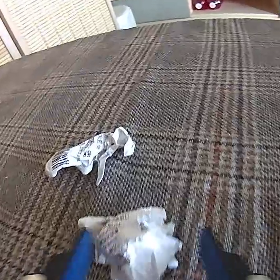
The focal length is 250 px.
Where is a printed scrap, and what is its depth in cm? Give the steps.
Pixel: (90, 155)
Edges: (82, 142), (101, 181)
Size in pixels = sqrt((101 - 82)**2 + (181 - 142)**2) = 43 px
Physical size ~ 3.1 cm
Distance = focal length * physical size / size in pixels = 250 * 3.1 / 43 = 18.0 cm
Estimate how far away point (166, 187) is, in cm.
16.4
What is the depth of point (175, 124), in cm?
19.8
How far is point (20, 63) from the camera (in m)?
0.45
